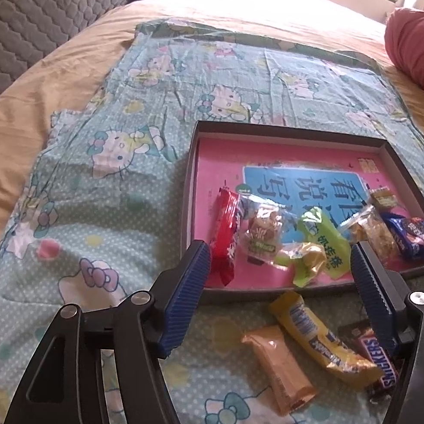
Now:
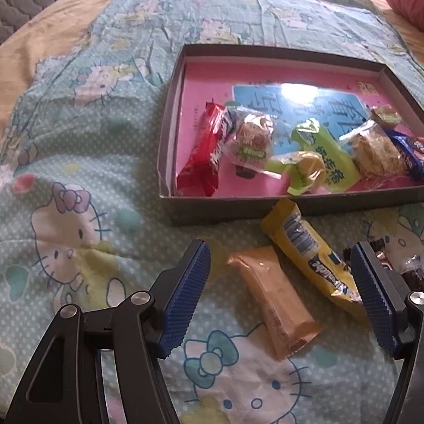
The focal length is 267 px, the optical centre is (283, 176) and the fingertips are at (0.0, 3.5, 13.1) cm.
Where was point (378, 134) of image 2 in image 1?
[375, 221]
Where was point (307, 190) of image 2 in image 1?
[310, 281]
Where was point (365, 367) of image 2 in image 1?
[352, 420]
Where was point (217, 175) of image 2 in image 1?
[233, 267]
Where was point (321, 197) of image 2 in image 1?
[322, 287]
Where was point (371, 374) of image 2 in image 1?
out of view
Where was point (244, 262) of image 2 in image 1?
[256, 341]
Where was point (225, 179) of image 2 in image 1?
[239, 270]
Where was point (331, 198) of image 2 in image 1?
[330, 287]
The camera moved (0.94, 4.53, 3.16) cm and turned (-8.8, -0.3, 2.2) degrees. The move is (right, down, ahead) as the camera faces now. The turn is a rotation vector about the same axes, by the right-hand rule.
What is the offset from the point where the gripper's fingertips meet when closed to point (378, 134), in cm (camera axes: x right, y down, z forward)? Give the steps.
Same point in image 1: (375, 221)
Lens distortion: too large to triangulate
Depth by eye ≈ 26.0 cm
Right of the camera ≈ 9.8 cm
Down from the camera ≈ -4.2 cm
Offset = (right, down, depth) - fingertips = (9.8, -4.2, 26.0) - (0.0, 3.5, 13.1) = (9.8, -7.7, 12.9) cm
Between the fingers? no
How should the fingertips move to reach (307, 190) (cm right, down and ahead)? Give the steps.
Same point in image 1: (310, 281)
Lens distortion: too large to triangulate
Depth by eye ≈ 20.1 cm
Right of the camera = (x - centre x) · depth / focal length = (307 - 283) · 20.1 / 267 = 1.8 cm
Down from the camera = (y - centre y) · depth / focal length = (190 - 176) · 20.1 / 267 = 1.1 cm
Offset = (right, down, depth) - fingertips = (1.8, 1.1, 20.1) - (0.0, 3.5, 13.1) = (1.8, -2.4, 7.0) cm
Between the fingers? no
